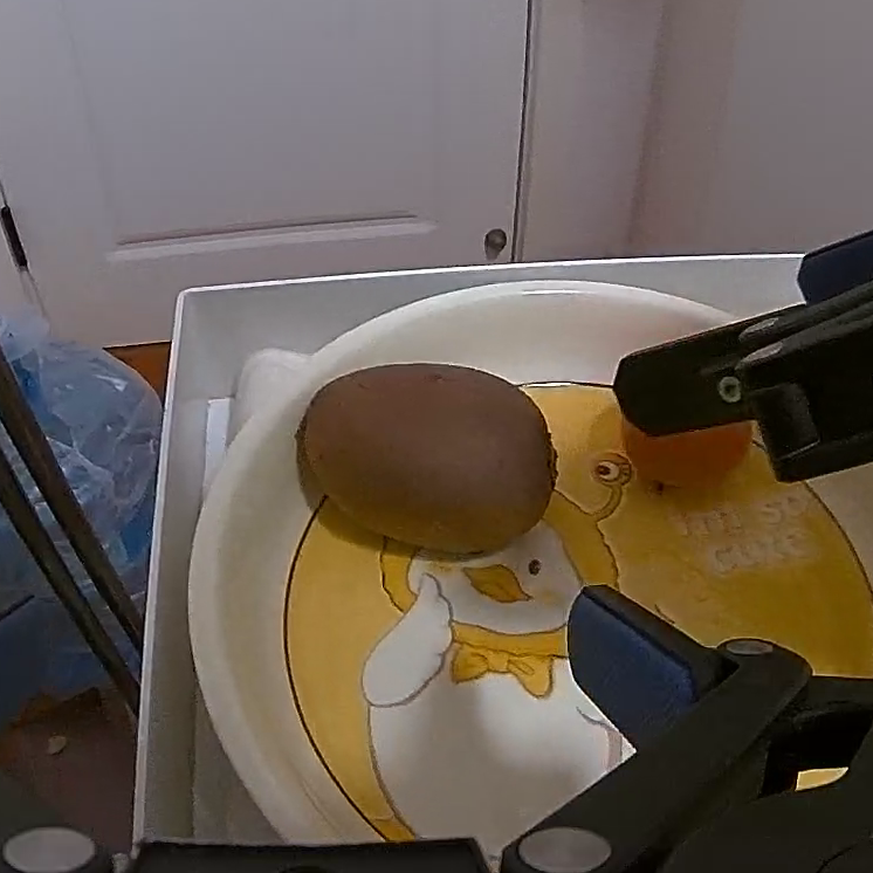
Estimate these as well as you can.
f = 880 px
**Question:** For my lab report, what is the width of the brown kiwi? Answer in cm.
**Answer:** 6.7

**Question:** Distance, the white tray at column 180, row 528 to the brown kiwi at column 426, row 464? Answer in cm.
**Answer:** 6.2

